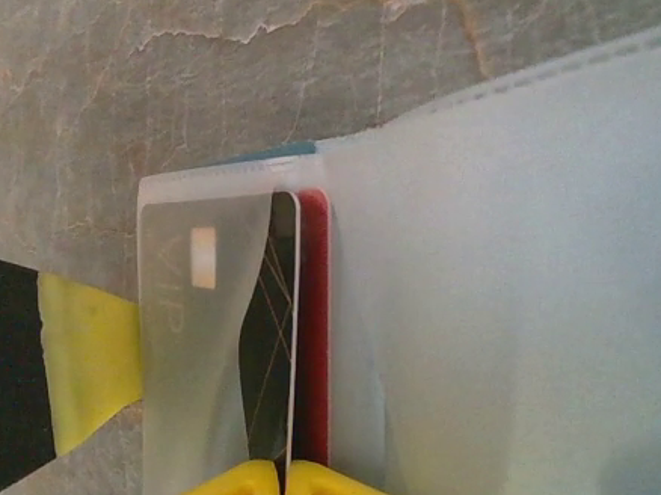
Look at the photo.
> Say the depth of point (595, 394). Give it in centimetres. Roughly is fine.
7 centimetres
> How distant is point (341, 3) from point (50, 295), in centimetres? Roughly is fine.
8 centimetres
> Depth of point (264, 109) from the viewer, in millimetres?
123 millimetres
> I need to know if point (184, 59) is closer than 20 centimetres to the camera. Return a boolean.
True
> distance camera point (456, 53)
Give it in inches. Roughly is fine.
4 inches
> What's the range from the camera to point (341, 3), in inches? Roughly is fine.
4 inches
